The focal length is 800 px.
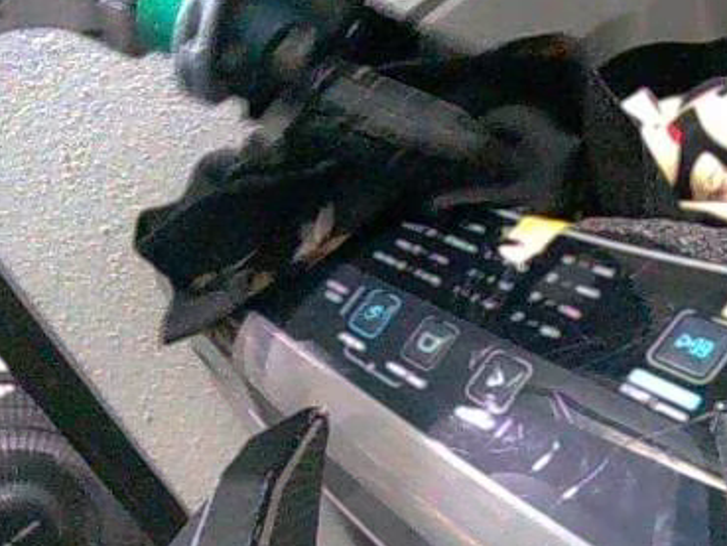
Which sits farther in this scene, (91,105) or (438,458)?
(91,105)

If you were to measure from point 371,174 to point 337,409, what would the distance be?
8.3 centimetres

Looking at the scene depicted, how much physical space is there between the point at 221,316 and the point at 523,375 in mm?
155

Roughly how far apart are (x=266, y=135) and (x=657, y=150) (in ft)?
0.442

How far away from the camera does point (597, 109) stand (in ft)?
0.855

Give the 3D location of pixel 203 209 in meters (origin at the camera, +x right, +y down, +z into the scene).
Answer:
(-0.056, -0.022, 0.292)

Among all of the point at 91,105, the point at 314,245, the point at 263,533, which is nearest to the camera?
the point at 263,533

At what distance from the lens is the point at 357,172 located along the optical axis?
28.4cm

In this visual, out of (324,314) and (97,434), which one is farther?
(97,434)

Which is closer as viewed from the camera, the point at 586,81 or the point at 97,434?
the point at 586,81

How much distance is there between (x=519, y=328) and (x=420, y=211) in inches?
3.24

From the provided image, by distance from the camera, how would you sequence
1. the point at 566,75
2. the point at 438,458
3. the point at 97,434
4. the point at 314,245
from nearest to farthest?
the point at 438,458 → the point at 566,75 → the point at 314,245 → the point at 97,434

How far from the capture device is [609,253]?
233mm

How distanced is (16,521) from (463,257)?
0.726 metres

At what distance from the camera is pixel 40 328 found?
615mm

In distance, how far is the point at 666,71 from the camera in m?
0.515

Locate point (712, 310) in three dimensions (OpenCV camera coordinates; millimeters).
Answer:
(90, 10, 197)

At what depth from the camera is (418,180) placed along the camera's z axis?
274 mm

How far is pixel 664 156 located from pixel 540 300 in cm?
7.4

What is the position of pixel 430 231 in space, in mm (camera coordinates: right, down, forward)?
(25, -15, 290)

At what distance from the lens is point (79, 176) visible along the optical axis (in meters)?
0.584

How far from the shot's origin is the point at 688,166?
0.259 metres

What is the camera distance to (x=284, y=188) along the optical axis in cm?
29.0
